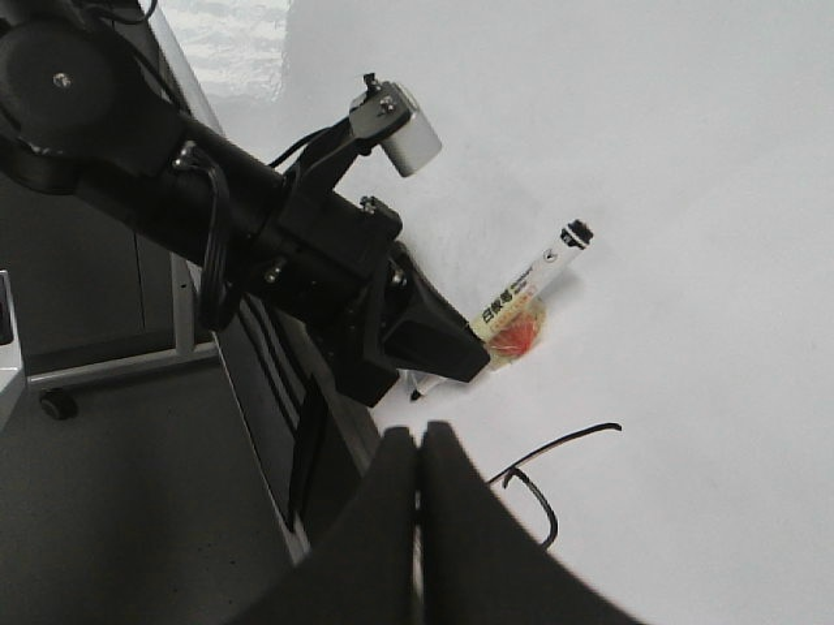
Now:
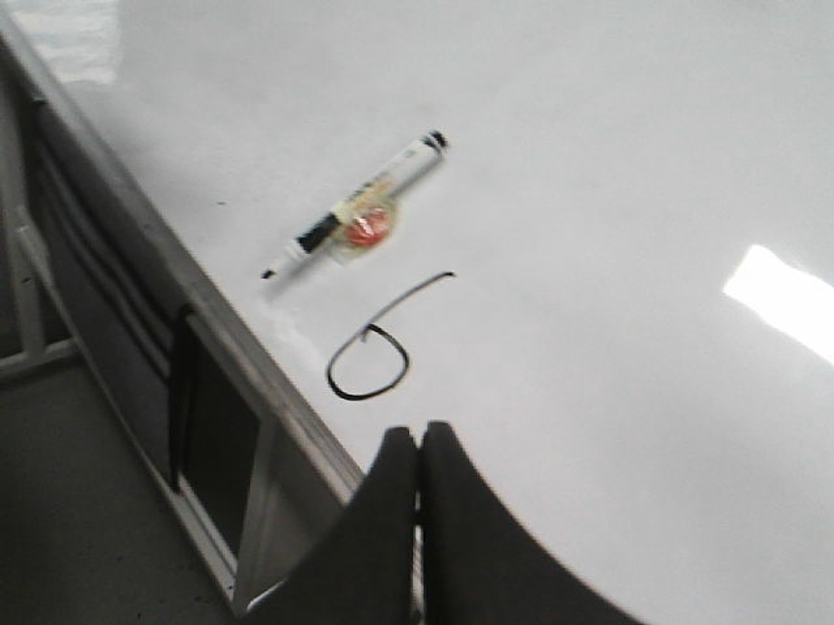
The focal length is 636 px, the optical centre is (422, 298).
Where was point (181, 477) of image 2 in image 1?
[297, 519]
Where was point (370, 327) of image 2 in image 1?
[514, 471]
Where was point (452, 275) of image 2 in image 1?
[617, 428]
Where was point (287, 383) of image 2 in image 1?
hidden
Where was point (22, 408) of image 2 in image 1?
[168, 399]
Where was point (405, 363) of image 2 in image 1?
[552, 529]
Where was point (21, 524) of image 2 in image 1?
[153, 511]
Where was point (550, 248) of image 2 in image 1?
[754, 422]
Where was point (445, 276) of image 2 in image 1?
[607, 428]
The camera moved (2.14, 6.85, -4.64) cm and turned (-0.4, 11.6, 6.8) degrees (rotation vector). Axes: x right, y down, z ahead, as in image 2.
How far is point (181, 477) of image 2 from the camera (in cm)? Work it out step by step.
In image 1: (297, 519)
Lens distortion: small
Corrected for the turn = (297, 519) rotated by (0.4, -11.6, -6.8) degrees = (186, 549)
Shift in y = 549 - 477 = 72 px
Pixels from centre = 549 - 298 = 251 px
Depth = (focal length × move down - pixels from centre × move ahead) / shift = (636 × 6.85 - 251 × (-4.64)) / 72 = (4356.6 - (-1164.64)) / 72 = 5521.24 / 72 = 76.7 cm
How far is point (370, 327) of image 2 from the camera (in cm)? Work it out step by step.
In image 1: (514, 471)
Lens distortion: small
Corrected for the turn = (514, 471) rotated by (0.4, -11.6, -6.8) degrees = (404, 460)
Shift in y = 460 - 327 = 133 px
Pixels from centre = 460 - 298 = 162 px
Depth = (focal length × move down - pixels from centre × move ahead) / shift = (636 × 6.85 - 162 × (-4.64)) / 133 = (4356.6 - (-751.68)) / 133 = 5108.28 / 133 = 38.4 cm
